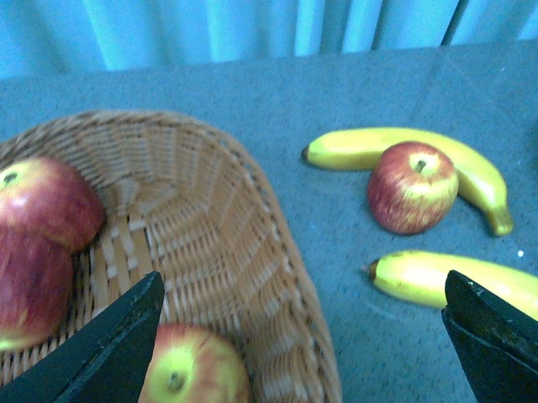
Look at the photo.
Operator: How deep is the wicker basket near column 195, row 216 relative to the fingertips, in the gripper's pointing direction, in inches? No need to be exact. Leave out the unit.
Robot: 6
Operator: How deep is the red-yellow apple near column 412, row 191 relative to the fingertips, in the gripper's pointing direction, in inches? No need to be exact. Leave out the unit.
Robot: 6
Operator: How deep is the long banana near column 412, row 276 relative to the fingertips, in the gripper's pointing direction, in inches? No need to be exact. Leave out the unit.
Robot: 4
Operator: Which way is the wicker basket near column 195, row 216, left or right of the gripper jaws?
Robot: left
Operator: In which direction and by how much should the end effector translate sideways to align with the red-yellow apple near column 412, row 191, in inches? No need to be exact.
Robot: 4 right
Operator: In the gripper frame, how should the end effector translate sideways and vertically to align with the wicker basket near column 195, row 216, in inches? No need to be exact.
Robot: 3 left / 3 down
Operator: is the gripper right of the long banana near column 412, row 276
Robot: no
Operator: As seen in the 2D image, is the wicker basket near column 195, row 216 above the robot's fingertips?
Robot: yes
